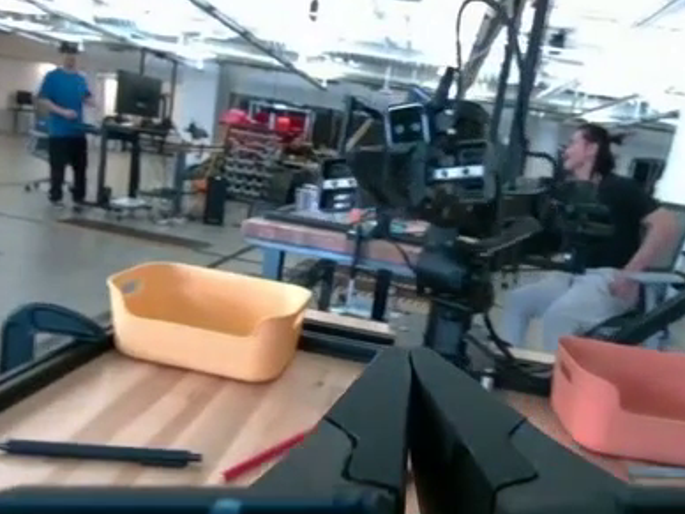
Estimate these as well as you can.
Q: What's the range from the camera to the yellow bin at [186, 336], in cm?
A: ~58.2 cm
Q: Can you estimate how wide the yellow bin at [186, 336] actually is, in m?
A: ~0.195 m
